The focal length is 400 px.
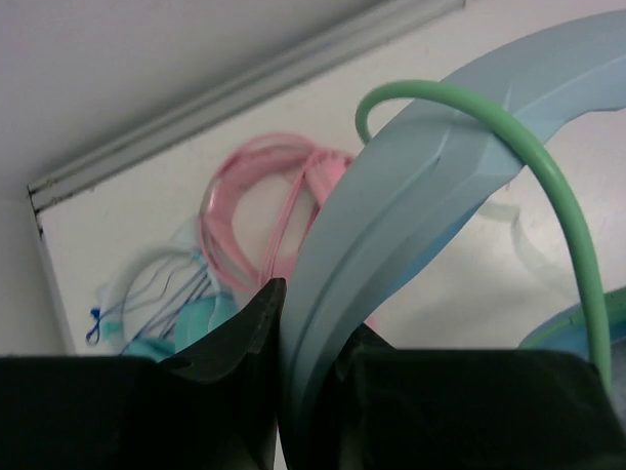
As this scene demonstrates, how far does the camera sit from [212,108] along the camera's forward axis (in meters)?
0.53

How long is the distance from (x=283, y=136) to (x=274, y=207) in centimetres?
8.2

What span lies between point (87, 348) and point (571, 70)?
583 millimetres

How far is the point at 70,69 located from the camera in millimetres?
440

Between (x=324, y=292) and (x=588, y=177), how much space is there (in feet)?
1.42

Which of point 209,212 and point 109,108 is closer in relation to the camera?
point 209,212

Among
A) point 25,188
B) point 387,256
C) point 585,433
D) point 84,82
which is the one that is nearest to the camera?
point 585,433

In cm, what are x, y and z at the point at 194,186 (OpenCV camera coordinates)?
(-14.8, -6.1, 50.2)

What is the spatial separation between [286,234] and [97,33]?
284mm

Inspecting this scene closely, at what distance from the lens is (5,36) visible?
0.38 m

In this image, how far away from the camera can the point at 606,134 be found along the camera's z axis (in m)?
0.40

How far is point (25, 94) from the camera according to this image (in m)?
0.45

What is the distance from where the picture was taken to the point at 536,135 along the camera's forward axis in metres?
0.07

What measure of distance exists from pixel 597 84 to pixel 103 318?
1.711 feet

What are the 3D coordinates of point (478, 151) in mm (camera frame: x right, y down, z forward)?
(30, -15, 72)

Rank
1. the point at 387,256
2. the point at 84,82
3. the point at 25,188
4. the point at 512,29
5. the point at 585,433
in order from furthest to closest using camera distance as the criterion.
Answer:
the point at 25,188 → the point at 84,82 → the point at 512,29 → the point at 387,256 → the point at 585,433

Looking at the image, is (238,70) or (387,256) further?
(238,70)

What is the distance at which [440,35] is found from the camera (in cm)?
45.3

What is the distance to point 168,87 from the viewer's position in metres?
0.52

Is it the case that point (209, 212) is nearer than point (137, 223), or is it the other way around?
point (209, 212)

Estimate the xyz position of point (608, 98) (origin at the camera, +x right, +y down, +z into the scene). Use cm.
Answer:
(5.3, -2.4, 7.1)

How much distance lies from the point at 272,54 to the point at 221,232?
0.821 ft

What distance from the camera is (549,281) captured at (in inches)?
15.83
